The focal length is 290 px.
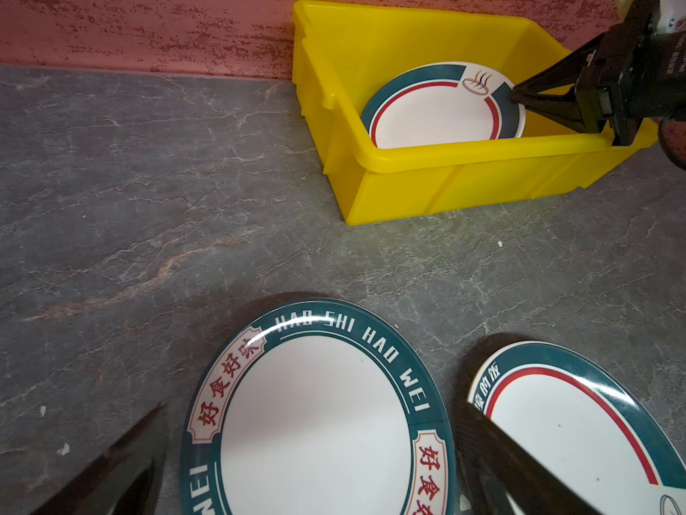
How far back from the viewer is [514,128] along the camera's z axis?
33.2cm

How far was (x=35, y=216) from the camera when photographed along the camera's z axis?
227 mm

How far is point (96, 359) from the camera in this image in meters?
0.191

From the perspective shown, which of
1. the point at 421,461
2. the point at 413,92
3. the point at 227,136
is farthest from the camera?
the point at 413,92

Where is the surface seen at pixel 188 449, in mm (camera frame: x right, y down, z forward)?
(-95, 110, 169)

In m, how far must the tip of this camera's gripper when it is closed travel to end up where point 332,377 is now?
0.135

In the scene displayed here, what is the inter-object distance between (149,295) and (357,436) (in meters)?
0.192

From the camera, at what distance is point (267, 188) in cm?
30.7

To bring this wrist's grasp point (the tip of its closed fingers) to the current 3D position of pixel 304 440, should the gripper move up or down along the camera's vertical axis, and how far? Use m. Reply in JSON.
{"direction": "down", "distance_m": 0.069}

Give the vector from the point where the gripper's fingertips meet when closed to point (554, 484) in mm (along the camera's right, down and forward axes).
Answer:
(56, -3, -26)

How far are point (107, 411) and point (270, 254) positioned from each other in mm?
161

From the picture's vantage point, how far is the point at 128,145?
0.947 ft

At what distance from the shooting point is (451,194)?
12.22 inches

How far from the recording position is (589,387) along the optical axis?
27.3 cm

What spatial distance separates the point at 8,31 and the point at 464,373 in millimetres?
615

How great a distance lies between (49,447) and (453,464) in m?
0.262

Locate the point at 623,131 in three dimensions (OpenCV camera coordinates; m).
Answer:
(0.245, -0.104, 0.283)

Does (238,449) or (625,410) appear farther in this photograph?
(625,410)

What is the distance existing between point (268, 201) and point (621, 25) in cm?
32.3

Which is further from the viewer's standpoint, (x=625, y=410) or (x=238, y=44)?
(x=238, y=44)

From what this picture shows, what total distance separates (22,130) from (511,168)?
1.632 ft

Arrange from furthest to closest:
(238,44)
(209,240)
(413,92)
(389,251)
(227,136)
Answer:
1. (238,44)
2. (413,92)
3. (227,136)
4. (389,251)
5. (209,240)

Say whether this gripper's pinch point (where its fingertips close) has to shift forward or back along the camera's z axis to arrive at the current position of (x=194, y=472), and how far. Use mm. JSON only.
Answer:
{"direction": "forward", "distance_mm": 71}

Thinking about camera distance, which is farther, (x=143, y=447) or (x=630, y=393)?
(x=630, y=393)

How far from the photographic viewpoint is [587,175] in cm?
37.2

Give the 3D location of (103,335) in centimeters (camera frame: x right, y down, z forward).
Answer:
(-18.1, 5.5, 19.9)

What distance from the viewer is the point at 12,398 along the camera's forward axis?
0.168 metres
